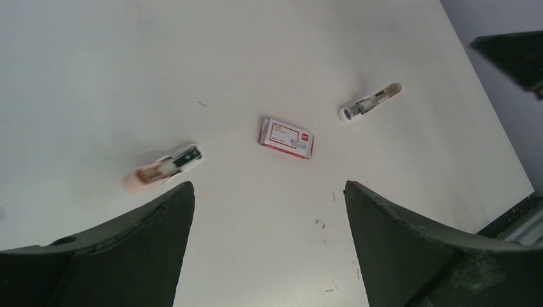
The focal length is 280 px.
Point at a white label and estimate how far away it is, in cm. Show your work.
Position in the image: (287, 137)
Opposite edges: (261, 130), (312, 147)
Span in the image = √((312 - 261)² + (147 - 130)²) = 54 px
True span ≈ 7.7 cm
Distance = focal length · true span / span in the image = 280 · 7.7 / 54 = 39.9 cm
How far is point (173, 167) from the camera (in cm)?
32.0
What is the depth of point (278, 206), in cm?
37.5
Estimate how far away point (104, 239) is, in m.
0.074
